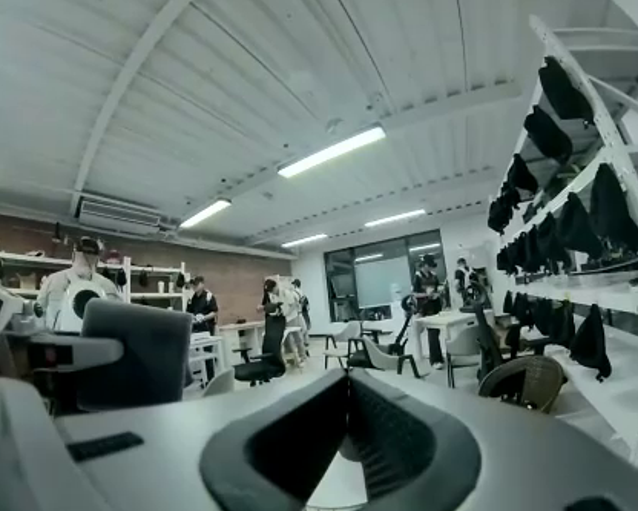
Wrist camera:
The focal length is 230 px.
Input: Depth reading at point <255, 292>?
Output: 5.63 m
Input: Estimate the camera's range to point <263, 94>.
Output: 1.81 m
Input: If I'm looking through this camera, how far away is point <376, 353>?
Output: 1.79 m
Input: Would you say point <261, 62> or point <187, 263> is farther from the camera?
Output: point <187, 263>
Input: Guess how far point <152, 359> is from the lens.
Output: 0.24 m
